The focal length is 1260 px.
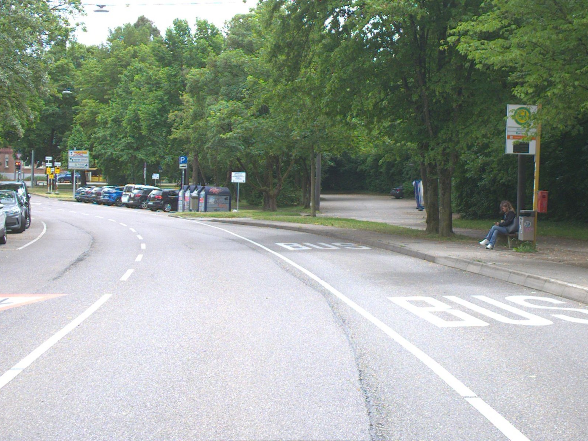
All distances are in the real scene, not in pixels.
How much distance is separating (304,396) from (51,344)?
384 cm

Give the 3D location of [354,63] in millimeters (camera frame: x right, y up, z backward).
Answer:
(1847, 4774, -38447)

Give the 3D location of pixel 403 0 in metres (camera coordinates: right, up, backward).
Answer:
(2.86, 5.72, -32.95)

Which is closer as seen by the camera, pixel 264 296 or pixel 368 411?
pixel 368 411

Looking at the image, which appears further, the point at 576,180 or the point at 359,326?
the point at 576,180

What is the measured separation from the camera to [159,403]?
912 cm

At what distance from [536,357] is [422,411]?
3.03 m

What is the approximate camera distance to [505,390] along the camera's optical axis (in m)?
9.69

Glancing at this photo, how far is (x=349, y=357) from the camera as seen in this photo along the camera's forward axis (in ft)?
37.4

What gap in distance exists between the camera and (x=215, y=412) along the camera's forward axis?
870cm

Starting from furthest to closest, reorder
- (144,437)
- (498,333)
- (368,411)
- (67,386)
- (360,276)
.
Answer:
(360,276), (498,333), (67,386), (368,411), (144,437)

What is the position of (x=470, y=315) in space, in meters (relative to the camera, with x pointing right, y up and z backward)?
(2.14, -1.14, -15.22)

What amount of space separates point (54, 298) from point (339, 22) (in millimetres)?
24270

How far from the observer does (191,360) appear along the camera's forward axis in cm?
1119

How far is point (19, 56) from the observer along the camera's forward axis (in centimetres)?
3911

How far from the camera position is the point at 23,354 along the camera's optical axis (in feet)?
38.2

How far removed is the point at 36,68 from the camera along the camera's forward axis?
38.6 meters

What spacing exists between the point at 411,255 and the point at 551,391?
1856 cm

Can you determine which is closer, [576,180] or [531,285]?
[531,285]

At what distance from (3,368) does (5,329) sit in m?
3.05

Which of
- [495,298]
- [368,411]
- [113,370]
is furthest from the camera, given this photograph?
[495,298]

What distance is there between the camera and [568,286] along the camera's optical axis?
711 inches

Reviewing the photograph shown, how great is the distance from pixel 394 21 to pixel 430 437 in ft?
95.1
